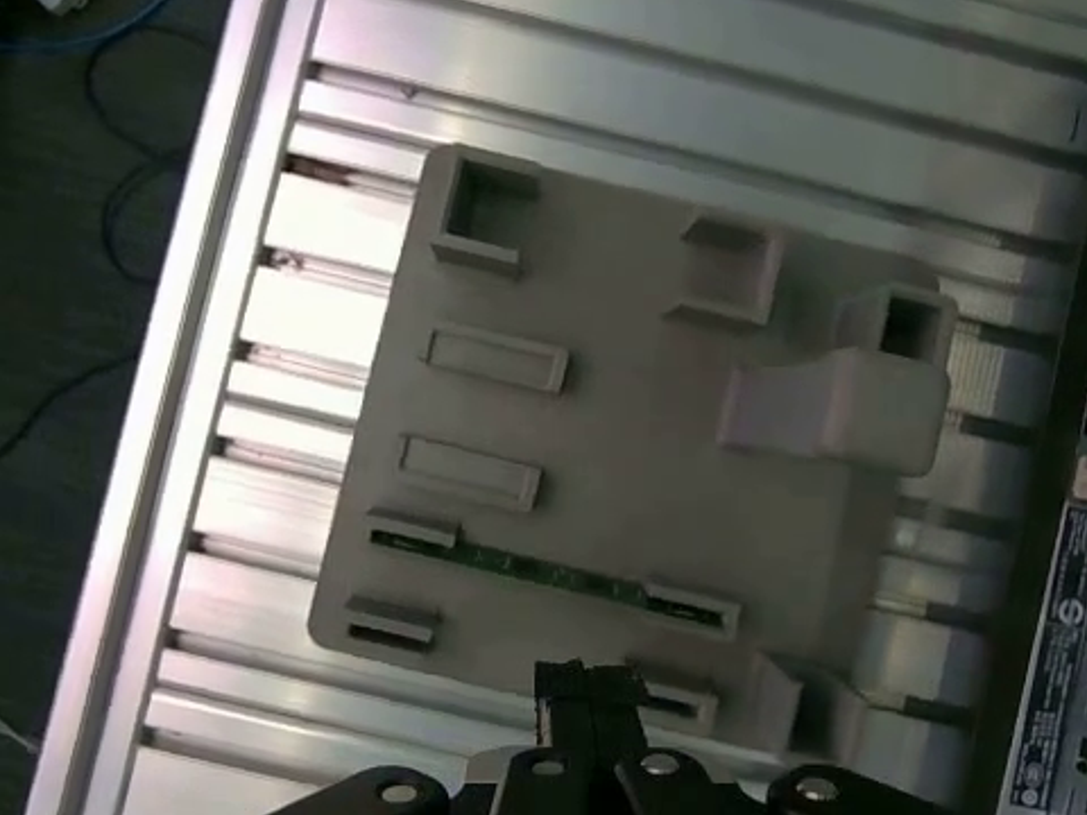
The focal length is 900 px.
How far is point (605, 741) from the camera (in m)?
0.130
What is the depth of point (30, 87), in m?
1.198
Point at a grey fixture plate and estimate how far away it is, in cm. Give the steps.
Pixel: (603, 419)
Edges: (367, 389), (894, 523)
Span in the image = √((894 − 367)² + (523 − 389)²) = 544 px
True span ≈ 22.0 cm
Depth = focal length × true span ÷ span in the image = 900 × 22.0 ÷ 544 = 36.4 cm
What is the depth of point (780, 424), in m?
0.279
